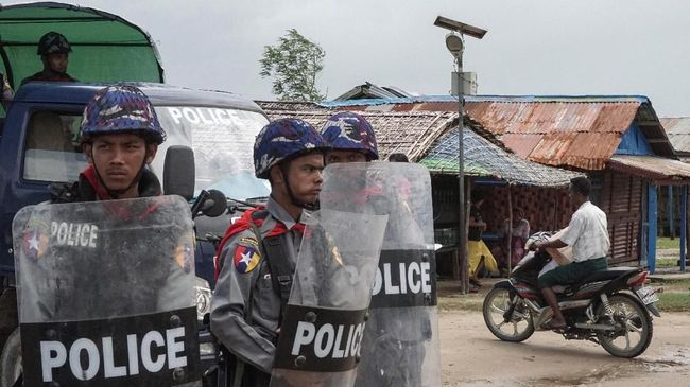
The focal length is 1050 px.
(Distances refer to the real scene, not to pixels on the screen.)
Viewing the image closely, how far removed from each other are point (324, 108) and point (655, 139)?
8115 millimetres

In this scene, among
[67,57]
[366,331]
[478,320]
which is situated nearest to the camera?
[366,331]

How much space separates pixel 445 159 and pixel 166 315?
14.6 metres

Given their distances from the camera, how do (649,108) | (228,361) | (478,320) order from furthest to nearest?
1. (649,108)
2. (478,320)
3. (228,361)

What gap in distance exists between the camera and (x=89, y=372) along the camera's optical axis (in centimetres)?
258

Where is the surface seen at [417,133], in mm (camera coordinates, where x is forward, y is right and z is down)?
(17078, 1187, -988)

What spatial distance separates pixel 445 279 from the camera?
63.0 feet

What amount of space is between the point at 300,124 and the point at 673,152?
22517 mm

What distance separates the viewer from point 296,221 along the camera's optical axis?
3334 millimetres

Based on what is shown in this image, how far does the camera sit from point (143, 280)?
8.74 ft

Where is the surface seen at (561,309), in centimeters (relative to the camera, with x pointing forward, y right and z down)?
(981, 203, 109)

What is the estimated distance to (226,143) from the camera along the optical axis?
6.26 metres

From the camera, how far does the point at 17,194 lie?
230 inches

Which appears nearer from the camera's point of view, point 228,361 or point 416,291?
point 228,361

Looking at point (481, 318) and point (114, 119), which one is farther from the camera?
point (481, 318)

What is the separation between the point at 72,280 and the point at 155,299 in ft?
0.69

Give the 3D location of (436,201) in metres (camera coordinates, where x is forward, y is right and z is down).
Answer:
(19.22, 1.69, 0.16)

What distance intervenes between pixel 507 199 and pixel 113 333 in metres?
17.6

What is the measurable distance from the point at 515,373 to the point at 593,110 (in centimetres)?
1444

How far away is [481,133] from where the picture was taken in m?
18.8

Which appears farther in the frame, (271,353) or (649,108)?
(649,108)

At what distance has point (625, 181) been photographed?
76.0 feet

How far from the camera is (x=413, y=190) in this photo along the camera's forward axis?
4270 millimetres
